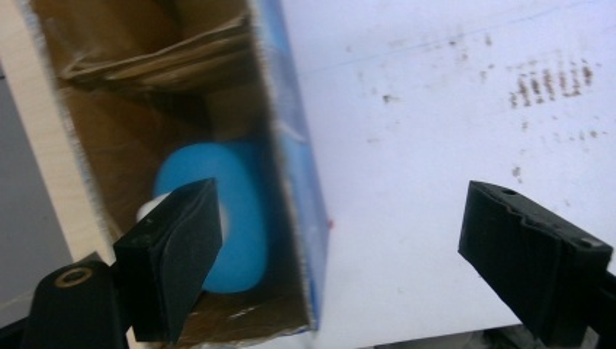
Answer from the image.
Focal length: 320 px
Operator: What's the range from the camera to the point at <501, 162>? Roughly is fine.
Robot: 30 cm
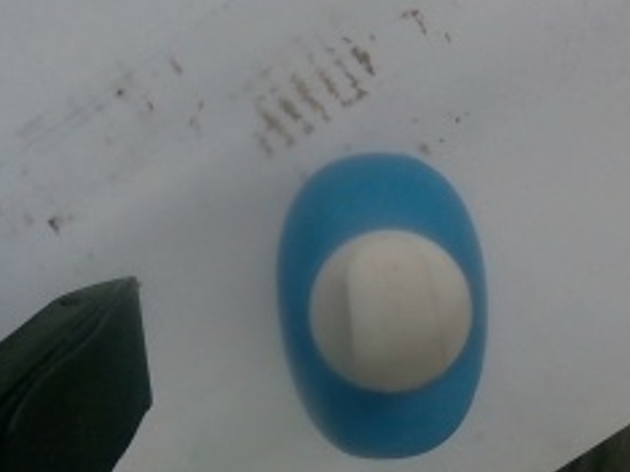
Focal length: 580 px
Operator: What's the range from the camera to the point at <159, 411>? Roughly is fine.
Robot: 31 cm
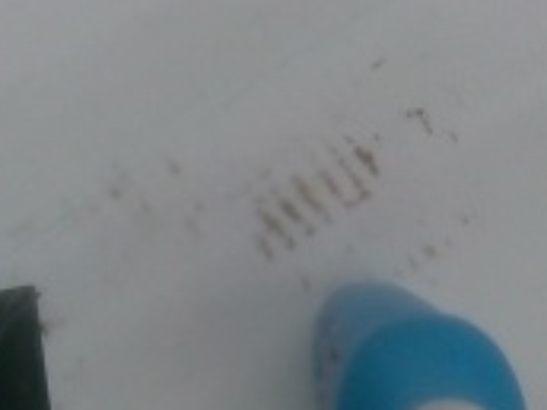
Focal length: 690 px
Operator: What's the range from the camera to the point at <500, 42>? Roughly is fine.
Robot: 35 cm
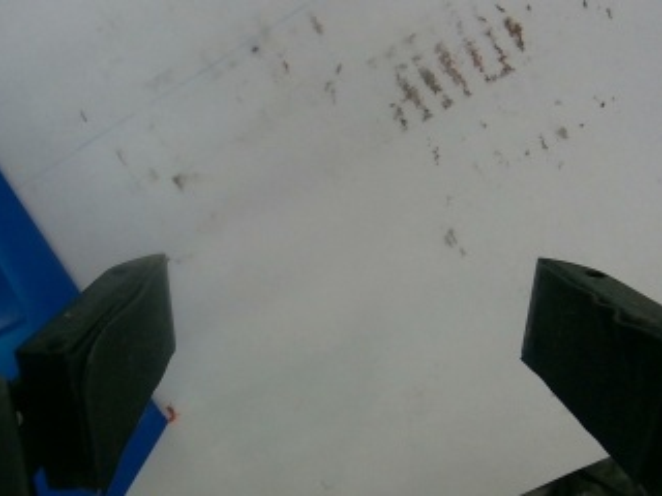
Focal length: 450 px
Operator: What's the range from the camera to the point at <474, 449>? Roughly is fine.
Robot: 27 cm
